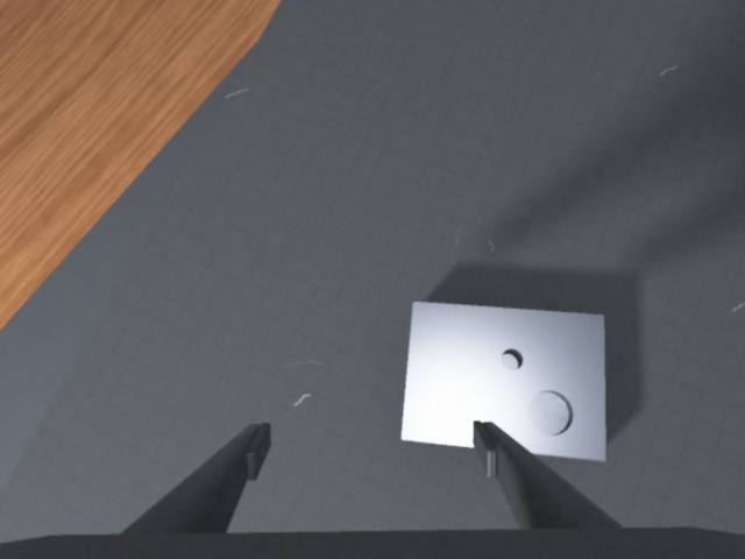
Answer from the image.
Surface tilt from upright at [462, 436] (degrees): 90
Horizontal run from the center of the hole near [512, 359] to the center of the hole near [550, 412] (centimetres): 2
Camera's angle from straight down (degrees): 17
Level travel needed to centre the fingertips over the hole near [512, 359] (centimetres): 5
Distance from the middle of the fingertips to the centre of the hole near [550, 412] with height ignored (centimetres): 6
